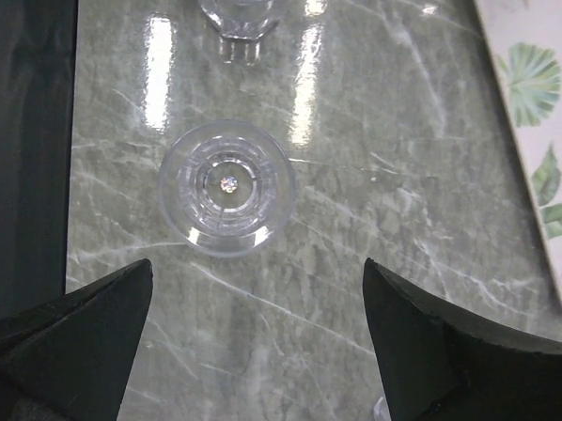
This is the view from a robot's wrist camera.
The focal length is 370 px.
1. If someone said the camera shows the marble at (375, 91) on the gripper's left, would you agree or disagree? Answer in JSON.
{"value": "disagree"}
2. Should a rope on the marble at (375, 91) be pulled leftwards to centre it in the frame? Answer in JSON.
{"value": "yes"}
3. Which thirds line could the leaf-print tray at (521, 28) reach without crossing the centre of the frame: right or left? Answer in JSON.
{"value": "right"}
